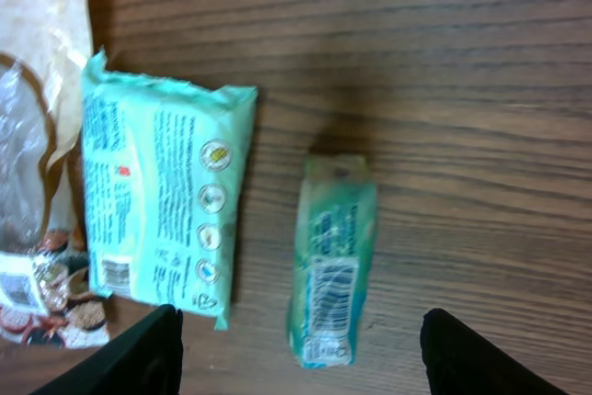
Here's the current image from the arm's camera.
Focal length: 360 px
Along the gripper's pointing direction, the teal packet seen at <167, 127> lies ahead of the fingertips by 7.0 centimetres.
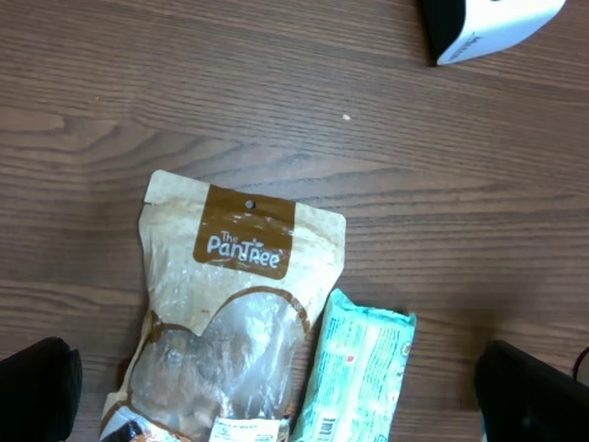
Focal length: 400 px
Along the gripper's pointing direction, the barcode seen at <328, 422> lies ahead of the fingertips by 13.4 centimetres.
